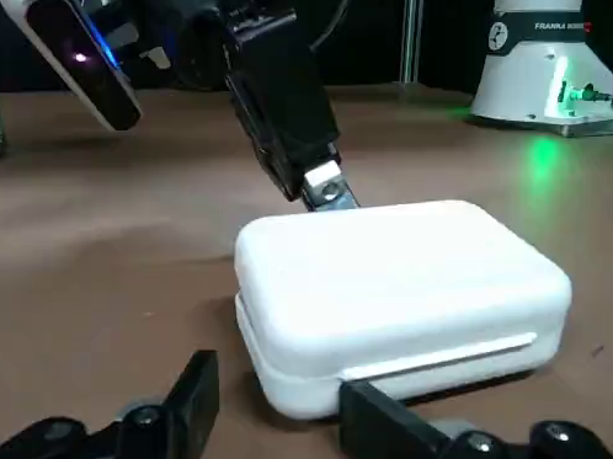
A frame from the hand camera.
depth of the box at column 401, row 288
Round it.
Approximately 15 cm.

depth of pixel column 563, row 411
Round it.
Approximately 16 cm.

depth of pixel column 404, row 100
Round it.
Approximately 94 cm.

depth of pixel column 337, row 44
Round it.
Approximately 124 cm.

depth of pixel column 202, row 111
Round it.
Approximately 80 cm.

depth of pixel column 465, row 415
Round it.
Approximately 16 cm.

